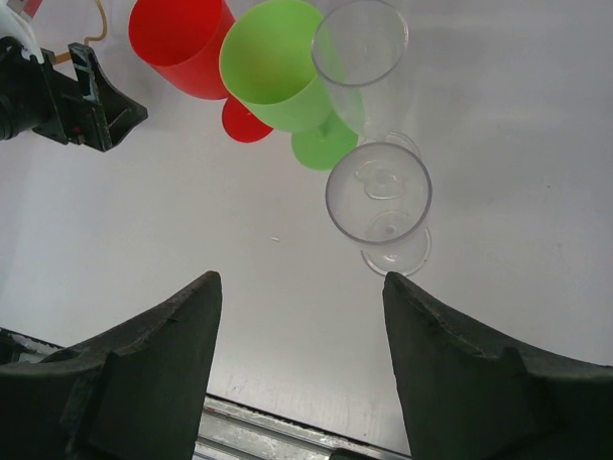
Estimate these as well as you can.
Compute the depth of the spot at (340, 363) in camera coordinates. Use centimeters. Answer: 39.2 centimetres.
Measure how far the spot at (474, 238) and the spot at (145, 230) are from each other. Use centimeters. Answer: 37.1 centimetres.
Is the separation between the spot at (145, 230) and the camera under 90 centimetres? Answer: Yes.
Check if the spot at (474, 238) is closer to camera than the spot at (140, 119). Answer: Yes.
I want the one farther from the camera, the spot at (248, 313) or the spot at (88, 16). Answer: The spot at (88, 16).
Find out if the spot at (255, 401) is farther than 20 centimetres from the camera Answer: Yes.
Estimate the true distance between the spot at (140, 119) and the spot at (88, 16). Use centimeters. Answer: 24.5 centimetres.
